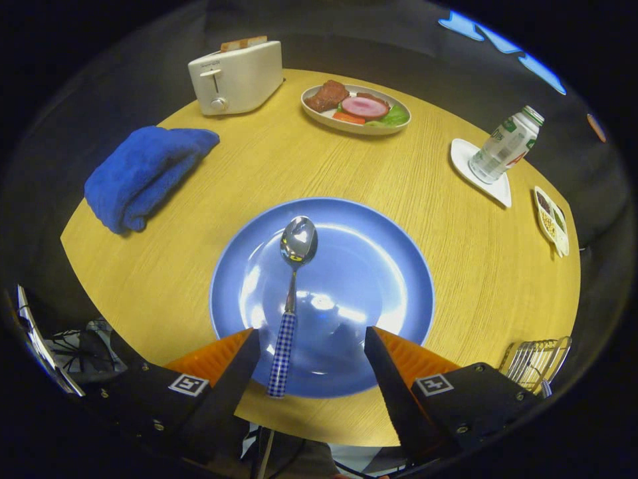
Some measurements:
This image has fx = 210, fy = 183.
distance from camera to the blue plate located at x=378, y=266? Approx. 19.1 cm.
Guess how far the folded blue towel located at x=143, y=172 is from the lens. Approx. 15.8 cm.
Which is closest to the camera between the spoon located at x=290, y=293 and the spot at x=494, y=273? The spoon located at x=290, y=293.
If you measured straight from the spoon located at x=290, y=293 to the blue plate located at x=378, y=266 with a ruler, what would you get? Approx. 8.4 cm.
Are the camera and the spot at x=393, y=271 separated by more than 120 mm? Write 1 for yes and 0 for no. 1
